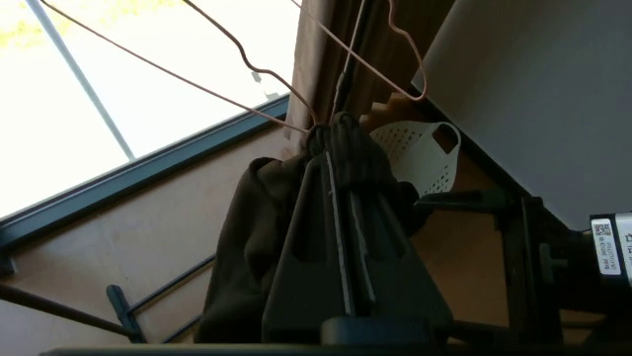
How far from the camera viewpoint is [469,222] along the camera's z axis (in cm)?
153.5

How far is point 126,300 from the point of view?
1216 mm

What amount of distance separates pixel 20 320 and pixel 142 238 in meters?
0.465

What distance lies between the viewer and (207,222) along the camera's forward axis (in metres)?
1.406

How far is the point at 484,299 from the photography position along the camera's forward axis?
1343 millimetres

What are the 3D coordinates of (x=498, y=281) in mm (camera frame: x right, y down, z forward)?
(818, 458, 1386)

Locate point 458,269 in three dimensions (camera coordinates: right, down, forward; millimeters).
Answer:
(649, 409, 1402)

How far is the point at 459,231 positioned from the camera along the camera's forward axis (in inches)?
59.33

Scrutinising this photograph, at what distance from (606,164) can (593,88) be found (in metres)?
0.321

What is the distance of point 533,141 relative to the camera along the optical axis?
1.473 m

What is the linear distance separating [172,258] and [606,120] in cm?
179.9

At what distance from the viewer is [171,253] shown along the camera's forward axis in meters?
1.321

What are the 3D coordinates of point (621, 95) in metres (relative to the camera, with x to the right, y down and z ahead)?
(1.127, -0.293, 1.150)

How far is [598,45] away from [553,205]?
72.2 centimetres

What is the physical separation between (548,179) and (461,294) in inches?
27.52

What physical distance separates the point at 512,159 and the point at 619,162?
0.410 metres

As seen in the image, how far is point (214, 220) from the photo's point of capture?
4.637ft

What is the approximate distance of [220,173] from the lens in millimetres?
1515
